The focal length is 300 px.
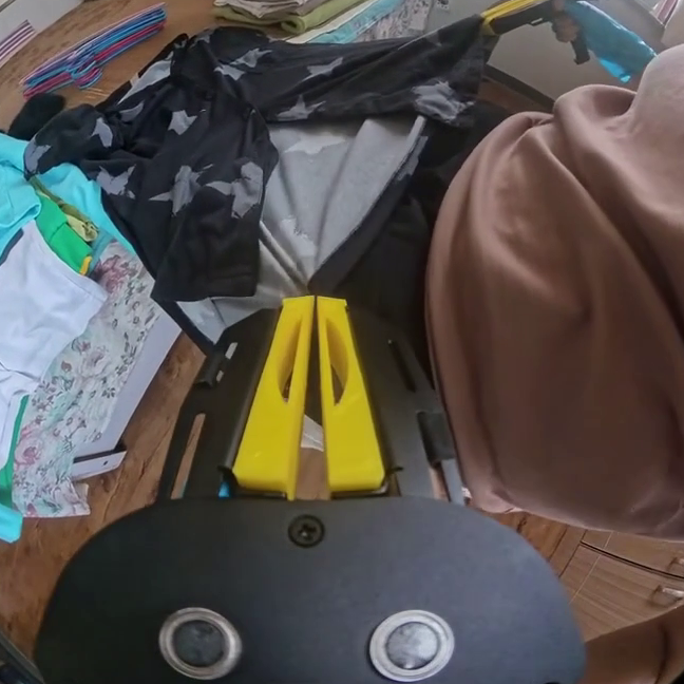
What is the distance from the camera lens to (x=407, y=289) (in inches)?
9.17

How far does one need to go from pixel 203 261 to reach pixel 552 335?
0.291 metres

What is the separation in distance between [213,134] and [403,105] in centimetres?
27.8

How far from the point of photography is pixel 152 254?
1.016 ft

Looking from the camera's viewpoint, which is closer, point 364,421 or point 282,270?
point 364,421

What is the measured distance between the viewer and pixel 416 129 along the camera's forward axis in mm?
276

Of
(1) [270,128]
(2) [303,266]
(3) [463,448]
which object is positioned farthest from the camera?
(1) [270,128]

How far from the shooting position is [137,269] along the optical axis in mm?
471

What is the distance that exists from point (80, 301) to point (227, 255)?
28.4cm

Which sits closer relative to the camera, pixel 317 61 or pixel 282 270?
pixel 282 270

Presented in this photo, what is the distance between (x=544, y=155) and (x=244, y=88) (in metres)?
0.473

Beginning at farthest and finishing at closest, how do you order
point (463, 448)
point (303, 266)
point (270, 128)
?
1. point (270, 128)
2. point (303, 266)
3. point (463, 448)

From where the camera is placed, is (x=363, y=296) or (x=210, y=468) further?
(x=363, y=296)

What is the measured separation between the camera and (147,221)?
0.300 metres

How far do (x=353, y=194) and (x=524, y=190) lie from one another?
0.165 metres

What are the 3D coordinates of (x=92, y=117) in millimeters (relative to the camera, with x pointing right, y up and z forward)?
(-412, 355, 283)

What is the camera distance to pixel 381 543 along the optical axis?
50 millimetres

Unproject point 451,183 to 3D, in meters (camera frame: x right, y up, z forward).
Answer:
(0.106, 0.144, 0.243)

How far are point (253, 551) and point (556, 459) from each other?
7.52 inches

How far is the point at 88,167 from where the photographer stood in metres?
0.290

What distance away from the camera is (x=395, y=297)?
0.764ft

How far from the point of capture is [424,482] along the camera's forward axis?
0.064 metres

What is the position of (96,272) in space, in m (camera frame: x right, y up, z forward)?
(-0.400, 0.099, 0.373)
